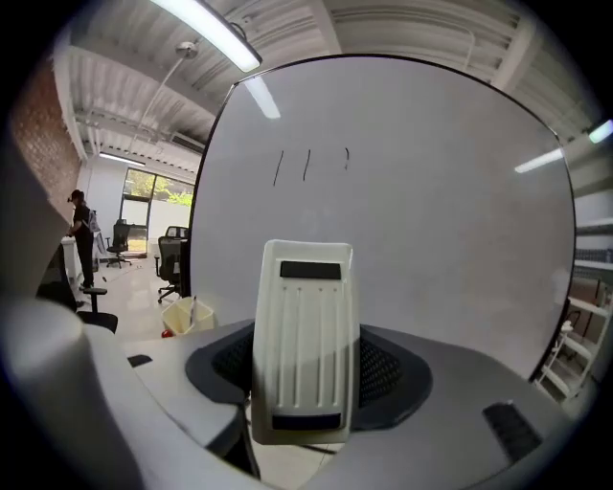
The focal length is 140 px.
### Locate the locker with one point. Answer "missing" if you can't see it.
missing

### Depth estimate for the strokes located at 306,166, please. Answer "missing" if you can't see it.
Roughly 9.5 inches from the viewpoint.

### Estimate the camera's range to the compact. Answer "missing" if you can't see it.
missing

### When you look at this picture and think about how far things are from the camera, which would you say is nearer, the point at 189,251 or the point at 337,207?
Should be the point at 337,207.

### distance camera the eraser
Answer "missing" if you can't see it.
About 3.0 inches.

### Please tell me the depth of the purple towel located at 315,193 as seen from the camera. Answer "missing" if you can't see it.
missing

